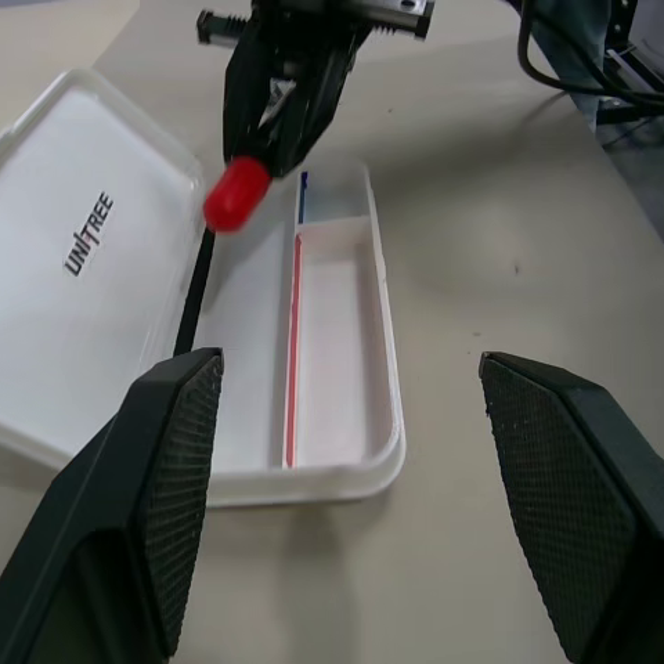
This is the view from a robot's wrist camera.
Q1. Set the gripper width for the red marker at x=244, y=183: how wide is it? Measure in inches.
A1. Probably around 0.6 in.

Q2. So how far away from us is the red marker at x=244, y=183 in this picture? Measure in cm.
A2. 21.0 cm from the camera.

